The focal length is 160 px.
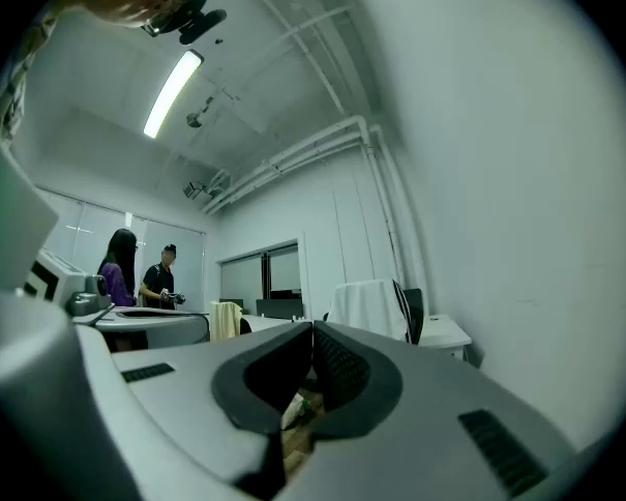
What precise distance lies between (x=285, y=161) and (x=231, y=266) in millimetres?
2140

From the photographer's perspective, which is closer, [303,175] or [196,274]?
[303,175]

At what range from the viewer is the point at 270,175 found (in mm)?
2146

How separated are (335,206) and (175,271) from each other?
300.9 cm

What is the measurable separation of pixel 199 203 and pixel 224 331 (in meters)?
2.974

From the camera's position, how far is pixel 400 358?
6.2cm

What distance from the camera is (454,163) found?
0.639 m

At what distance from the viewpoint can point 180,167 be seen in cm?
253.5

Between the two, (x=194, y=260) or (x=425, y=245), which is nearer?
(x=425, y=245)

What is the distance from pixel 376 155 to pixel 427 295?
1.652 m

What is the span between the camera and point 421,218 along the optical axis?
1.326 m

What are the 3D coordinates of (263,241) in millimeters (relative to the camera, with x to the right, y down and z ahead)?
(-760, -132, 2333)

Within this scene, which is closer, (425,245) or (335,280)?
(425,245)

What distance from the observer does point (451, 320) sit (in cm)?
83.7

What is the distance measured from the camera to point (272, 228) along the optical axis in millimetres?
2276

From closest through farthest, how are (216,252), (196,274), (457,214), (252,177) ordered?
(457,214) < (252,177) < (196,274) < (216,252)

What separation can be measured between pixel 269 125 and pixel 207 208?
197.4 centimetres

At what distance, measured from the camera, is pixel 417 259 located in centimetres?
123.5

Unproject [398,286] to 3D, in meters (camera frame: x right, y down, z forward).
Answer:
(0.398, 0.169, 0.663)

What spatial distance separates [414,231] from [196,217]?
374.4cm

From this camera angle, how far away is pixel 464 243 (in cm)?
78.6

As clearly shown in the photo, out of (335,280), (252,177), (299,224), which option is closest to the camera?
(335,280)

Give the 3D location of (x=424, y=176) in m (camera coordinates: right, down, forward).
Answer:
(1.055, -0.697, 1.193)
